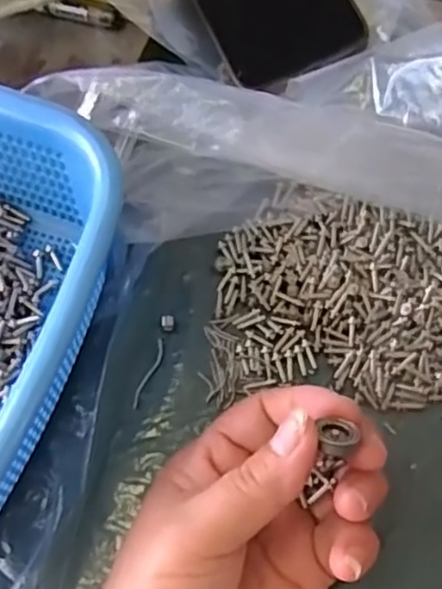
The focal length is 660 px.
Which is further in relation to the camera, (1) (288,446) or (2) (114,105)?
(2) (114,105)

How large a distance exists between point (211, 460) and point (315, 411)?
0.150 ft

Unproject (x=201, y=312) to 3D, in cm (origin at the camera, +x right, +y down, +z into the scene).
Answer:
(-0.9, 0.9, 32.7)

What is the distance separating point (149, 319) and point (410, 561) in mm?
162

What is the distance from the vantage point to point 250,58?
0.362 meters

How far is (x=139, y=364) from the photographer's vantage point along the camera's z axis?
31.3 cm

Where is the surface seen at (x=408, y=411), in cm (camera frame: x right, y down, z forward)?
(8.7, 5.4, 29.6)

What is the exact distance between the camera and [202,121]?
297 mm

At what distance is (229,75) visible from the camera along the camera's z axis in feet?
1.204

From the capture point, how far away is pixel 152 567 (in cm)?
22.1

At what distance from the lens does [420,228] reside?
33.1 centimetres

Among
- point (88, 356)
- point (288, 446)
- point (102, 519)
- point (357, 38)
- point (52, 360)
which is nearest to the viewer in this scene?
point (288, 446)

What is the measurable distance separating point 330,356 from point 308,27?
0.183 m

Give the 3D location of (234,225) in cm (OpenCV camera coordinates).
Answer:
(0.8, -3.5, 34.3)

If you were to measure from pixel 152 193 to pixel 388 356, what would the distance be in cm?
14.2

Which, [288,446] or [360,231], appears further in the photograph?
[360,231]

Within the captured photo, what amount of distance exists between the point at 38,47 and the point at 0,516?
0.250 metres

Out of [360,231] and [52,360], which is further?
[360,231]

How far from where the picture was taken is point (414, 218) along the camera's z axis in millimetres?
332

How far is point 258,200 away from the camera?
348 mm

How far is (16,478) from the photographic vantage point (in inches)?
11.47

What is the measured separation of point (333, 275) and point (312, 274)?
0.010 m

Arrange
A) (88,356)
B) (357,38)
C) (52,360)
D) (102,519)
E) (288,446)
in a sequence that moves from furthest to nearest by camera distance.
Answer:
(357,38), (88,356), (102,519), (52,360), (288,446)
